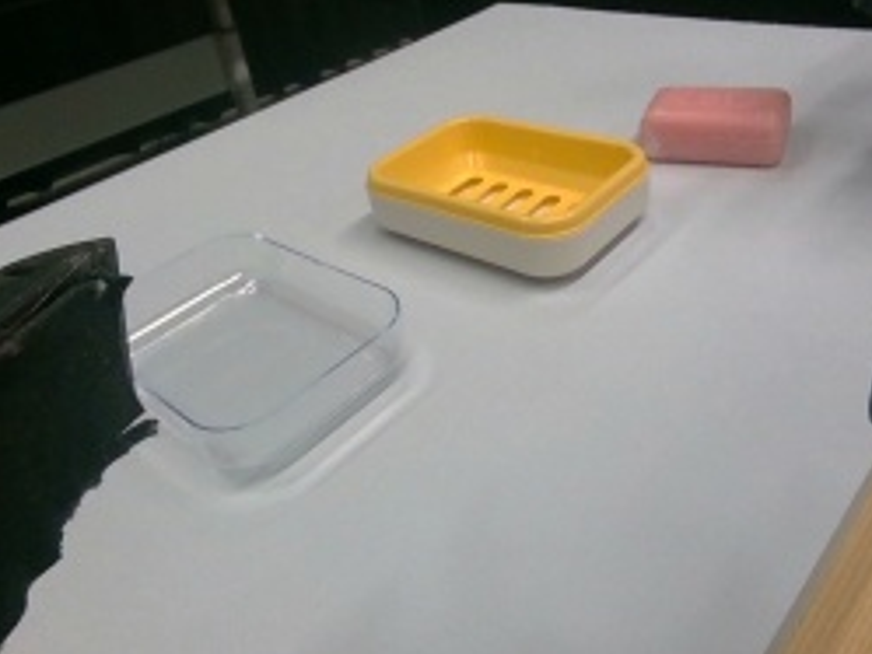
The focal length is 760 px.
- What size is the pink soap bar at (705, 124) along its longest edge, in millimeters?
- Approx. 76 millimeters.
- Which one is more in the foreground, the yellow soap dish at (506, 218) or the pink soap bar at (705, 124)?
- The yellow soap dish.
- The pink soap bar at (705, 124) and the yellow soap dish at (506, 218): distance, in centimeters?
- Approx. 14.7 centimeters.
